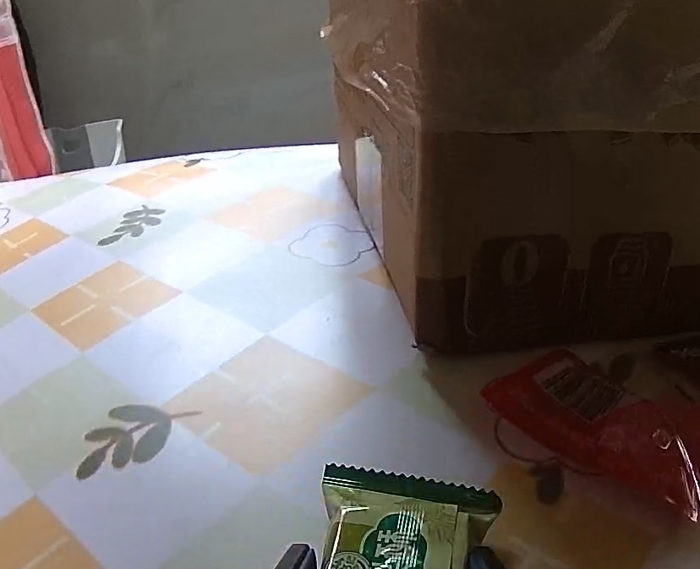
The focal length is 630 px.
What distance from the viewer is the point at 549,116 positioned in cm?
18.2

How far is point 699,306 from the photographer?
0.769ft

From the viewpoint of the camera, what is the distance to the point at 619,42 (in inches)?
6.71

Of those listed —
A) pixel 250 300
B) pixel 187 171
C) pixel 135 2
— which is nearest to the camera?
pixel 250 300

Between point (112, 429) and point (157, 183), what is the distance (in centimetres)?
22.9

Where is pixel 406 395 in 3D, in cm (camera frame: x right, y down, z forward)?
(2.0, 3.9, 22.1)

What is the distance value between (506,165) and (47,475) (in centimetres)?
18.3

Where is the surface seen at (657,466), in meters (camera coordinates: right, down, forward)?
(0.095, 0.053, 0.173)

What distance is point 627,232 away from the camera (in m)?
0.210

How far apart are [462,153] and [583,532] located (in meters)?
0.120

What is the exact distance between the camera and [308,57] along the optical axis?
135.8cm

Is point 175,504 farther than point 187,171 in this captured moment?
No

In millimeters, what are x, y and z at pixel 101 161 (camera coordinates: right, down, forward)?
(-424, -225, 1024)

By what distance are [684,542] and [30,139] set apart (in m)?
0.734

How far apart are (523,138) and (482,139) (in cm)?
1.3

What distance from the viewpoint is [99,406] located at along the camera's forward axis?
0.731ft

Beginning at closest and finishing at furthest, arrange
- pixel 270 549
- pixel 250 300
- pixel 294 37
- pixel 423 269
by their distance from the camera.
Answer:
1. pixel 270 549
2. pixel 423 269
3. pixel 250 300
4. pixel 294 37

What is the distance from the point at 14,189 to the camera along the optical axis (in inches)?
17.17

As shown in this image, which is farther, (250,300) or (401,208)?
(250,300)

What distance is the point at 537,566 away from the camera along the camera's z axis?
0.158m

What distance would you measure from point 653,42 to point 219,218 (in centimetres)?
24.3

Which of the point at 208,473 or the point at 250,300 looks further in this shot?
the point at 250,300

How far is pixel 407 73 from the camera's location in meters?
0.189
